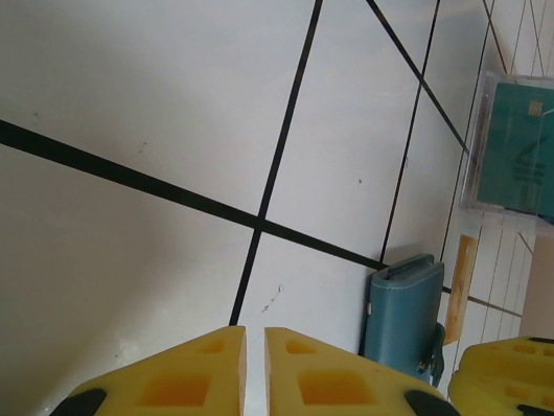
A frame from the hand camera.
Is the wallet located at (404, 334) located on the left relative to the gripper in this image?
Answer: No
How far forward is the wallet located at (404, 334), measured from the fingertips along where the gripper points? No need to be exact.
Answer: 8cm
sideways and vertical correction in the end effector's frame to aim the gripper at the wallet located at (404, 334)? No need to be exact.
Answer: Right 7cm; down 7cm
